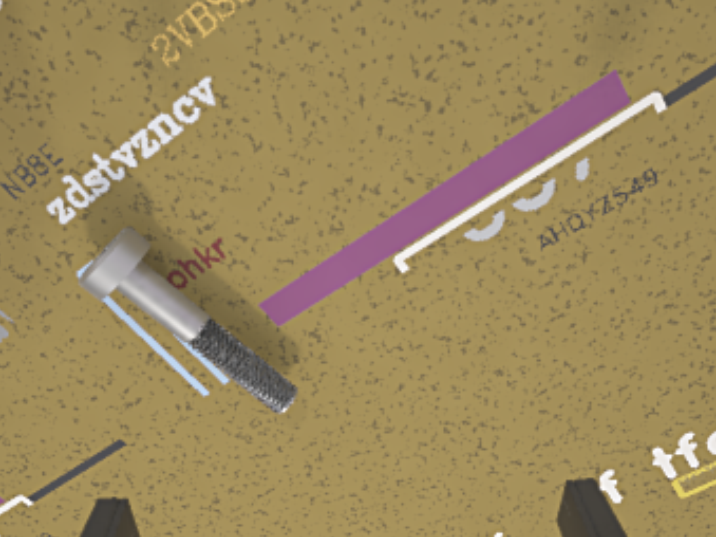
Q1. How much more depth does pixel [615, 449] have than the bolt located at [182, 318], in millimetres?
A1. ~51 millimetres

Q2. I want to know how far pixel [615, 449] is from the bolt located at [182, 318]. Report lengths in millimetres.
A2. ~174 millimetres

Q3. What's the z-distance of pixel [450, 195] from the camera, in millimetres?
A3. ~191 millimetres

Q4. How far back from the lens is pixel [497, 41], in millimetres?
A4. ~172 millimetres

Q5. What is the true 3D distance from pixel [600, 178] to pixel [450, 195], in millimetres?
A5. ~46 millimetres

Q6. does the camera sit more than 300 millimetres from pixel [600, 178]
Return a boolean.
A6. False

